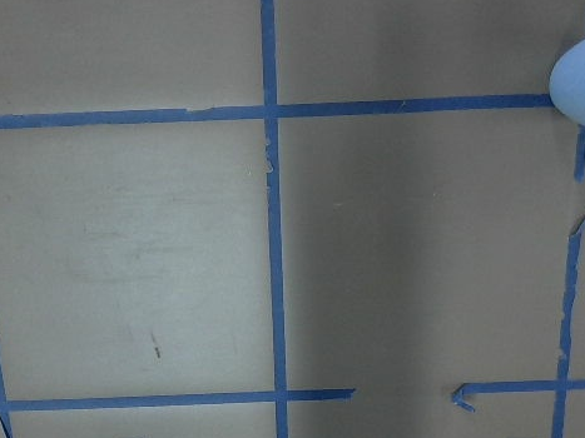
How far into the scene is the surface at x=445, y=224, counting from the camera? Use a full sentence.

Relative to the camera, the surface at x=445, y=224 sits at a depth of 18.3 inches.

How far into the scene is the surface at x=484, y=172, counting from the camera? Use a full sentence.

Relative to the camera, the surface at x=484, y=172 sits at a depth of 18.1 inches.

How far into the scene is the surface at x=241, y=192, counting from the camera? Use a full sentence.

Relative to the camera, the surface at x=241, y=192 sits at a depth of 17.9 inches.

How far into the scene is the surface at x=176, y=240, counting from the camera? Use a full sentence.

Relative to the camera, the surface at x=176, y=240 sits at a depth of 18.2 inches.

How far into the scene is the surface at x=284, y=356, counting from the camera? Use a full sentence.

Relative to the camera, the surface at x=284, y=356 sits at a depth of 19.0 inches.

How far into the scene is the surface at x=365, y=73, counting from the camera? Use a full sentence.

Relative to the camera, the surface at x=365, y=73 sits at a depth of 17.4 inches.

